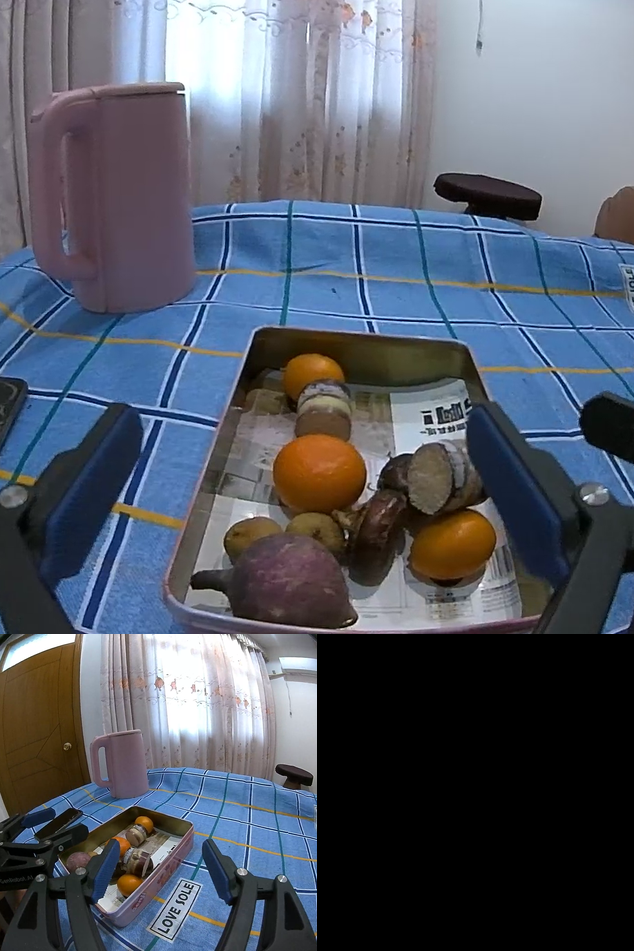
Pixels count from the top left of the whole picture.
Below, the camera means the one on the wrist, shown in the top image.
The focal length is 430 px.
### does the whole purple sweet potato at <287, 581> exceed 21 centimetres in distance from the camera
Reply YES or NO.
NO.

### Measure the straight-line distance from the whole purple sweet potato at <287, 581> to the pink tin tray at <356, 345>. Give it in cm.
18.0 centimetres.

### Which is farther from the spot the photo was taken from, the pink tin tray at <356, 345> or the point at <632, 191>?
The point at <632, 191>.

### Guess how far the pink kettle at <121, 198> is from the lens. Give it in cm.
33.2 centimetres.

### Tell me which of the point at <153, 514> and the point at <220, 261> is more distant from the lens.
The point at <220, 261>.

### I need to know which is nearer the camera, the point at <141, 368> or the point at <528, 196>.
The point at <141, 368>.

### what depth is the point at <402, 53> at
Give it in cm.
188.4 centimetres.

